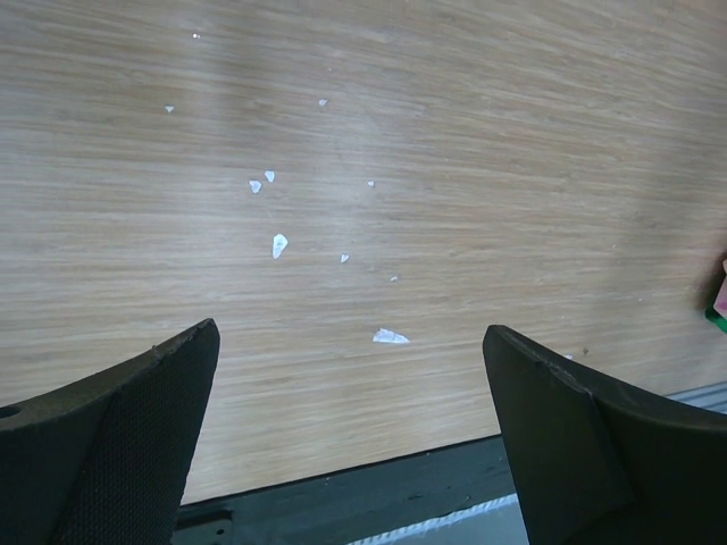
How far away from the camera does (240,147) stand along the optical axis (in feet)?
0.81

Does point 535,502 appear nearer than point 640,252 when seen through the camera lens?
Yes

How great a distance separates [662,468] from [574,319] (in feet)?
1.38

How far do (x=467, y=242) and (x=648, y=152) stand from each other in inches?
7.34

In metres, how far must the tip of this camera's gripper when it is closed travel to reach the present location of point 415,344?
0.23

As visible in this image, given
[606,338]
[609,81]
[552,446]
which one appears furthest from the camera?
[606,338]

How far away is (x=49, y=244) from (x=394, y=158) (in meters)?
0.20

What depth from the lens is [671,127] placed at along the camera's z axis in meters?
0.38

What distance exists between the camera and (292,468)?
380 mm

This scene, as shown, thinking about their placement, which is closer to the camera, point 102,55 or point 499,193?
point 102,55

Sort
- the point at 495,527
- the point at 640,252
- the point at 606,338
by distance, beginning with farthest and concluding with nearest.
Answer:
the point at 495,527 → the point at 606,338 → the point at 640,252

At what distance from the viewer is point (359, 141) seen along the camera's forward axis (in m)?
0.27

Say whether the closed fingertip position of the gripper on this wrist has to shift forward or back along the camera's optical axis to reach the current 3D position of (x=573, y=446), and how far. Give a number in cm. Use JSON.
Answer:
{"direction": "back", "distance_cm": 6.0}

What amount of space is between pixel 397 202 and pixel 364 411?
0.611ft

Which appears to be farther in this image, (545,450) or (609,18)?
(609,18)

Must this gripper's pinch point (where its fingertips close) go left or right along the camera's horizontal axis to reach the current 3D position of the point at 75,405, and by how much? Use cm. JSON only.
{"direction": "left", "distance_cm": 4.7}

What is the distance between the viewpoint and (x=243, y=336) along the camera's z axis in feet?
0.99

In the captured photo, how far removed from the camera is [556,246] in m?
0.39

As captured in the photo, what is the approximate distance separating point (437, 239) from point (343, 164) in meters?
0.10

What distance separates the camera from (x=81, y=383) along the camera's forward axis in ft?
0.30

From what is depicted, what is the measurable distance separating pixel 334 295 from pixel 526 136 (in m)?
0.18

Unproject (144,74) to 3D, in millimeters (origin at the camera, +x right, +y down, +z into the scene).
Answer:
(-107, -97, 214)

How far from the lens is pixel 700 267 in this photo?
1.639ft

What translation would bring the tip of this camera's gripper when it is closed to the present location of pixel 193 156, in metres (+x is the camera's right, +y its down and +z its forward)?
(-0.089, -0.082, 0.090)

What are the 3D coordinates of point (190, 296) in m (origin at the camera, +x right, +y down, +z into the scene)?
(-0.108, 0.013, 0.275)

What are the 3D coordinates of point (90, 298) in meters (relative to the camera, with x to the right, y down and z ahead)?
(-0.156, 0.013, 0.251)

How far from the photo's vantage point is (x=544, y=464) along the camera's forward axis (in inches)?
4.05
